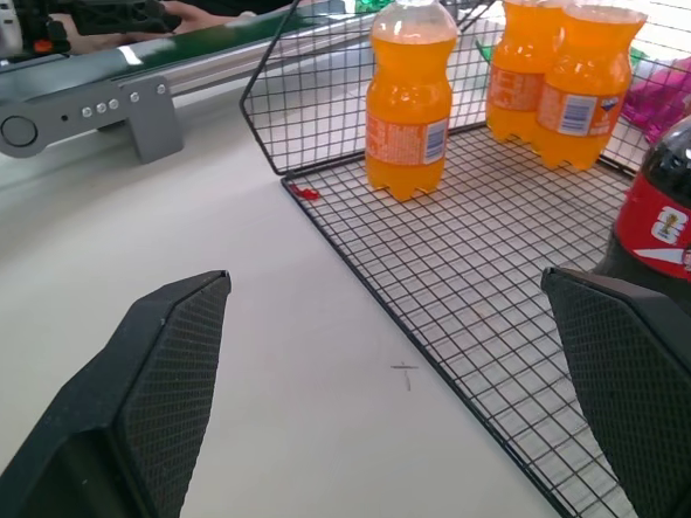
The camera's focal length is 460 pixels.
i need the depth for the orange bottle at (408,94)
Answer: 31.0 centimeters
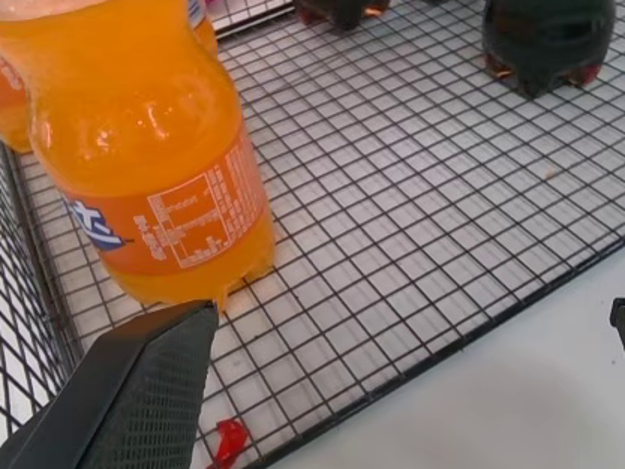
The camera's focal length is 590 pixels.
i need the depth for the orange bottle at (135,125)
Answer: 16.3 centimeters
